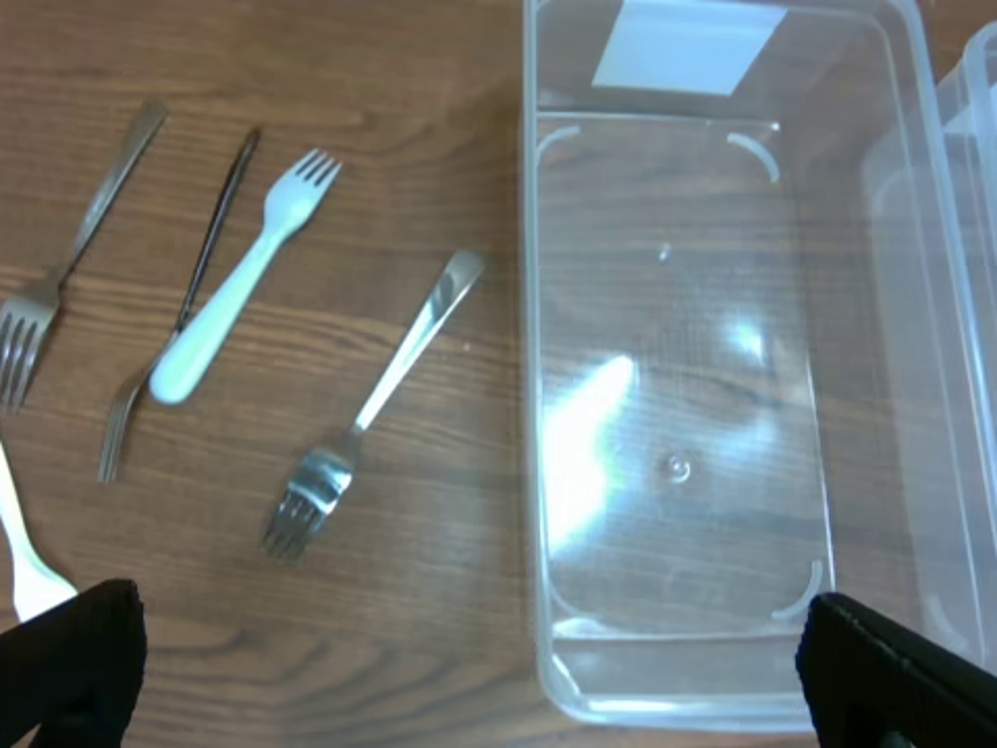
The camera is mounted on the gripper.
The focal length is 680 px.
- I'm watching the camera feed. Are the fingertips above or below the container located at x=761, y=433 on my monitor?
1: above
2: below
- 2
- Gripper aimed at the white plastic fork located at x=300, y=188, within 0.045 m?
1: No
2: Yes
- 1
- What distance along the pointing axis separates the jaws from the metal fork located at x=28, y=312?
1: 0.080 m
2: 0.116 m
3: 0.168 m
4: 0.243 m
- 4
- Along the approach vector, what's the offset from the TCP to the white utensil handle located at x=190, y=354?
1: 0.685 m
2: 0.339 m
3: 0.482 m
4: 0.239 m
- 4
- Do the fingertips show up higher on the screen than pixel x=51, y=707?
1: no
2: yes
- 2
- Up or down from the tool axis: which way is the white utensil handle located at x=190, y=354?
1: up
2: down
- 2
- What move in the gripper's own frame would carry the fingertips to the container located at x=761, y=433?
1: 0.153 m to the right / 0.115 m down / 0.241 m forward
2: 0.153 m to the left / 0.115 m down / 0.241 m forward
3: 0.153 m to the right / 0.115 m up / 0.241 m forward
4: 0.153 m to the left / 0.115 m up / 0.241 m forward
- 1
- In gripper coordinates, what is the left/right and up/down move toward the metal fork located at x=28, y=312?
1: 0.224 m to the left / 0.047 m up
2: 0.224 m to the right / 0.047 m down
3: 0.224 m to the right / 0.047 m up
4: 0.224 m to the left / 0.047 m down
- 4
